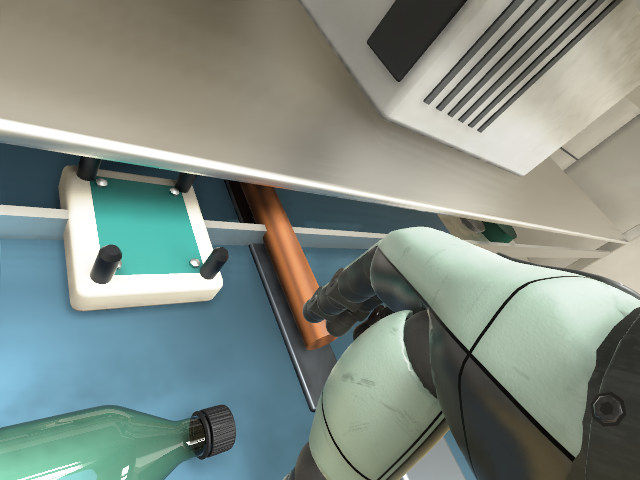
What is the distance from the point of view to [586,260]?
6.564 feet

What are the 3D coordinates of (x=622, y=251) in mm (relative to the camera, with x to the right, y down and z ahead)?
(2016, 77, 2502)

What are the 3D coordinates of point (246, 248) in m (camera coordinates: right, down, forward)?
(-0.090, 0.010, 0.459)

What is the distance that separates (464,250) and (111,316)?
0.311m

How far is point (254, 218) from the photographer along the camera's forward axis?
480 mm

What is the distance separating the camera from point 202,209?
456 mm

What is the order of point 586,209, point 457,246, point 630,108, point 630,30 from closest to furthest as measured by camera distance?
point 457,246 < point 630,30 < point 586,209 < point 630,108

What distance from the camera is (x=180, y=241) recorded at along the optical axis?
36.2 centimetres

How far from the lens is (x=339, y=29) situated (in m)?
0.687

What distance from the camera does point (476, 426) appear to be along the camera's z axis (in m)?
0.064

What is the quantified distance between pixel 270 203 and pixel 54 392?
28.5 cm

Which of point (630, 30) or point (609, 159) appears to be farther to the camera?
point (609, 159)

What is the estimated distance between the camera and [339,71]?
28.66 inches

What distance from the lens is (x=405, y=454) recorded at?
0.085 m

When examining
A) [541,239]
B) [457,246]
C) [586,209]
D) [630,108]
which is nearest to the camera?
[457,246]

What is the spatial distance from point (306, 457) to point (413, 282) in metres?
0.055

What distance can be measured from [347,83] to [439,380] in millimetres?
714

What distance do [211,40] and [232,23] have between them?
103mm

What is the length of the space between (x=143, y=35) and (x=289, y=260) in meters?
0.280

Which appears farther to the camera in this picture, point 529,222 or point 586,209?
point 586,209

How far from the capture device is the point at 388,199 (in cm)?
50.3

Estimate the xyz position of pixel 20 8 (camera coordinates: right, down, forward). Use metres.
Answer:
(-0.242, -0.187, 0.303)

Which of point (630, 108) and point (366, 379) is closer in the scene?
point (366, 379)
